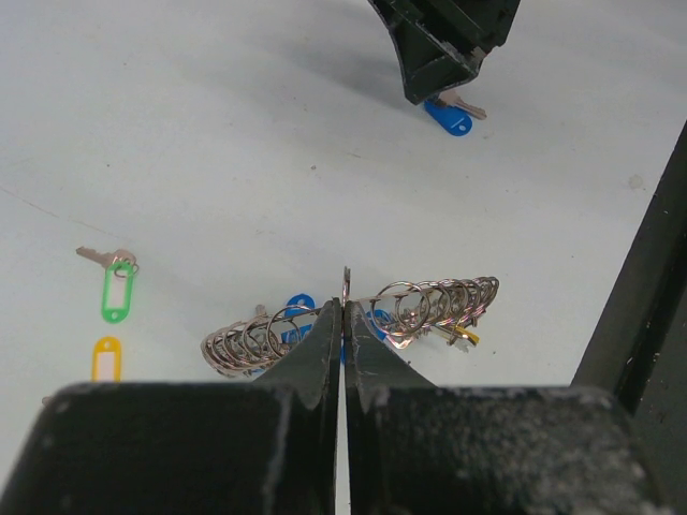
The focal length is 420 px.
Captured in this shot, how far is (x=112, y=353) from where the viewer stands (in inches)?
12.57

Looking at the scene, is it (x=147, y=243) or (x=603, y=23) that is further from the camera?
(x=603, y=23)

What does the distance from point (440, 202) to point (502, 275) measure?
0.074 m

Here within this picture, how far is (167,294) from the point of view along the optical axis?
13.00 inches

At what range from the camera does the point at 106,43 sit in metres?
0.402

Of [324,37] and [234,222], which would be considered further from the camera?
[324,37]

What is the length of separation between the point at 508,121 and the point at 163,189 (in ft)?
0.974

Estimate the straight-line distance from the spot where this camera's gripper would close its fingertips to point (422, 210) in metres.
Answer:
0.204

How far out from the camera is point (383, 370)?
8.7cm

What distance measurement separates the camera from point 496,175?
338 millimetres

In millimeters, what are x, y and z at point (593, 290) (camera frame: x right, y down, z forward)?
(183, 22, 310)

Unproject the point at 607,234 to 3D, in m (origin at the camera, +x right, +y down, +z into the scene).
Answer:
(0.200, -0.020, 0.320)

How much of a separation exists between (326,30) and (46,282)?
12.94 inches

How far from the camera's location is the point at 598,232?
0.321m

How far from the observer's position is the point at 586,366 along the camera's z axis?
298 millimetres

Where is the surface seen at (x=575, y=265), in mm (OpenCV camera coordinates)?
(173, 3, 315)

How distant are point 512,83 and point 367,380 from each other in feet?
1.176

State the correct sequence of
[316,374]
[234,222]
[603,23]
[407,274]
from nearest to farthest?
[316,374]
[407,274]
[234,222]
[603,23]

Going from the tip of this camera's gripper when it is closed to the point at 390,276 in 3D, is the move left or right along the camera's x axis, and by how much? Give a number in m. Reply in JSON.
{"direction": "right", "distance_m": 0.035}

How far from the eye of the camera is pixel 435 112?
0.354 meters

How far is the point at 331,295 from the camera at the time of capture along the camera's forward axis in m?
0.321

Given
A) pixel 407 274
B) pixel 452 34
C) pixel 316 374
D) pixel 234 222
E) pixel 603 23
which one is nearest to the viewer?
pixel 316 374

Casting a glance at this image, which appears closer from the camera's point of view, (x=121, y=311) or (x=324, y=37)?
(x=121, y=311)

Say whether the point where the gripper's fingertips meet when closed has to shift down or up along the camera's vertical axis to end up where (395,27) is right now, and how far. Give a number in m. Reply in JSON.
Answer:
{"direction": "up", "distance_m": 0.172}

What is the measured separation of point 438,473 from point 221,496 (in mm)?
16

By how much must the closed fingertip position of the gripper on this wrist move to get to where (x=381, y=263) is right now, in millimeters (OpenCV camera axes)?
(28, -16, 176)

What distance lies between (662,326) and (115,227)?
1.417 feet
